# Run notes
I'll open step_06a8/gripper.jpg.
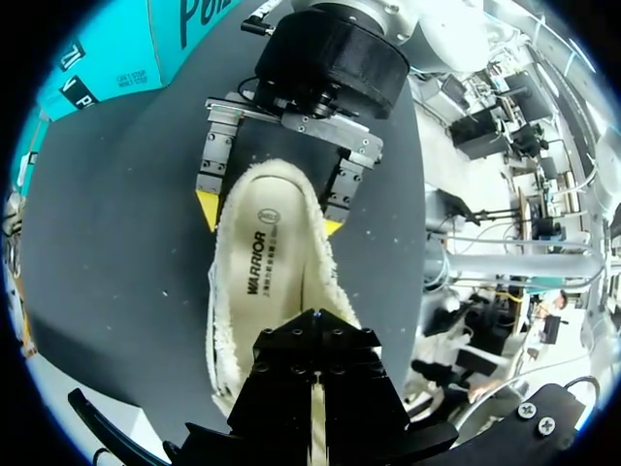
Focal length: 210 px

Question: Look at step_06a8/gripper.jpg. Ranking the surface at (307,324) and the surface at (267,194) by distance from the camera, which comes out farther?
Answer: The surface at (267,194).

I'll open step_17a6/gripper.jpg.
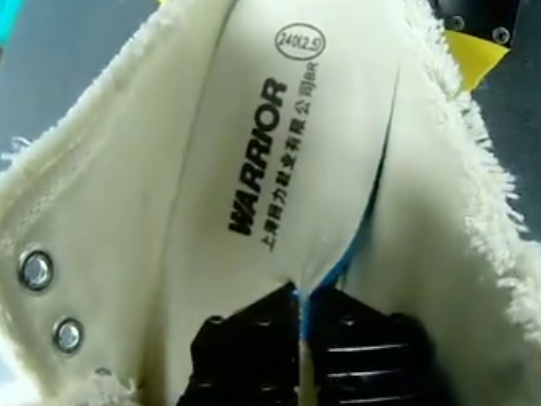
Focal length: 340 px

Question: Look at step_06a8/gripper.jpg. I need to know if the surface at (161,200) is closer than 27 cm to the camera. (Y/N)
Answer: Y.

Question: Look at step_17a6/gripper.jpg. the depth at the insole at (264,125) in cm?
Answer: 10.9 cm.

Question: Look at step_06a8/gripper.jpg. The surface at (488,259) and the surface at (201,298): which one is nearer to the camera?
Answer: The surface at (201,298).

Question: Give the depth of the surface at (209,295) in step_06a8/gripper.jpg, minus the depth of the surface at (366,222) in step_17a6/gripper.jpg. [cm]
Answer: 6.3 cm.

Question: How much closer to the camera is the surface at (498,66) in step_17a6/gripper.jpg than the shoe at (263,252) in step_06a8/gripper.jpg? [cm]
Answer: 6.8 cm.

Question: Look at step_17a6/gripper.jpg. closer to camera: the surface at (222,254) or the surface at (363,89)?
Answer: The surface at (363,89).

